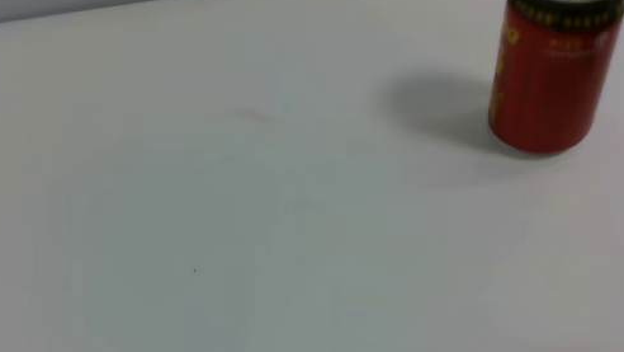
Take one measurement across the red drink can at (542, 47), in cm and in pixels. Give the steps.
True span ≈ 5.8 cm
Edges: (500, 40), (610, 59)
Span in the image = √((610 - 500)² + (59 - 40)²) = 112 px
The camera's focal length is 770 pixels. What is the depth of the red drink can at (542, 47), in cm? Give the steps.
Distance = focal length · true span / span in the image = 770 · 5.8 / 112 = 39.9 cm
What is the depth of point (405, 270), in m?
0.424
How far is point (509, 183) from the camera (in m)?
0.454
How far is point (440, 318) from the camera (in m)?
0.404
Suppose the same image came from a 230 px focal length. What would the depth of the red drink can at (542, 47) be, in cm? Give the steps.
Distance = focal length · true span / span in the image = 230 · 5.8 / 112 = 11.9 cm
